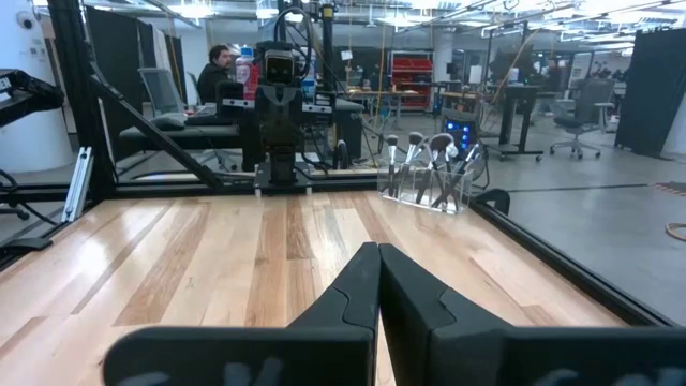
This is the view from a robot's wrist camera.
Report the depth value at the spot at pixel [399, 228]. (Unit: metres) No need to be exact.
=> approx. 0.59 metres
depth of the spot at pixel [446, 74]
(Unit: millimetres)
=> approx. 4489 millimetres
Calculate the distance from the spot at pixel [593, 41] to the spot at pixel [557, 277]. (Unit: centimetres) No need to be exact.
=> approx. 522 centimetres
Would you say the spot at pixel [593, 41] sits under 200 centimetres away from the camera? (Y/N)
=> N
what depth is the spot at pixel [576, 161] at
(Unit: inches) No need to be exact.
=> approx. 183 inches
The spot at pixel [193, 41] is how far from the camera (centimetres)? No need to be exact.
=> approx. 417 centimetres
